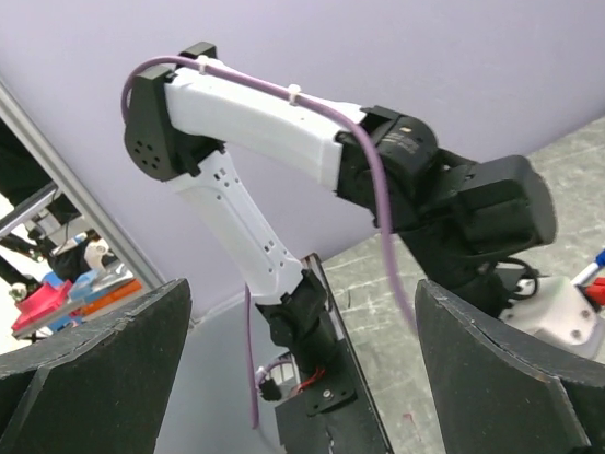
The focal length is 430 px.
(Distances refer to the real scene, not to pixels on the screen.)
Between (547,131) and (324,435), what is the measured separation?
74.3 centimetres

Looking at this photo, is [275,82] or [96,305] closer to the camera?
[275,82]

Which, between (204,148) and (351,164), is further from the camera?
(204,148)

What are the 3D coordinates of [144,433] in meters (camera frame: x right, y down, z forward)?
(-0.041, 0.054, 0.112)

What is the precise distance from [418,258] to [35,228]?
86.8cm

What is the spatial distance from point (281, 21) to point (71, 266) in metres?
1.051

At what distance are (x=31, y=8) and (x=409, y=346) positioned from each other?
73.1 centimetres

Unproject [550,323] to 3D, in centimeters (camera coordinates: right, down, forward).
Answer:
(18.4, 7.1, 31.0)

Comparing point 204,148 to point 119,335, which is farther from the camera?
point 204,148

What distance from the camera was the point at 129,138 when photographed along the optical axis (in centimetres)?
44.8

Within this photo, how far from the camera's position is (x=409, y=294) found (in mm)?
664

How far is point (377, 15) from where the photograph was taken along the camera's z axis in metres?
0.731

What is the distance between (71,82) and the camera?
27.20 inches

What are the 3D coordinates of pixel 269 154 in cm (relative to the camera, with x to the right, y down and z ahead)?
(-2.9, -6.4, 38.8)

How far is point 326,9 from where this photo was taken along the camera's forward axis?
2.341ft

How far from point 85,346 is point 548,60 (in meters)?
0.952

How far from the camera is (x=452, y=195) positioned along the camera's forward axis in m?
0.313

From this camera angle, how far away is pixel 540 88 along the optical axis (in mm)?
828

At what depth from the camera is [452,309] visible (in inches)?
4.31

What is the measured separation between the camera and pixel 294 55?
2.409 ft

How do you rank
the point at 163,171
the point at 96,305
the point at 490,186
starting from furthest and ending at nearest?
the point at 96,305, the point at 163,171, the point at 490,186

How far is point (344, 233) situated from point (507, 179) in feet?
1.973

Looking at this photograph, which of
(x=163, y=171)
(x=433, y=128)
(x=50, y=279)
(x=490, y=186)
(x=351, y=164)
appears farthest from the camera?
(x=50, y=279)
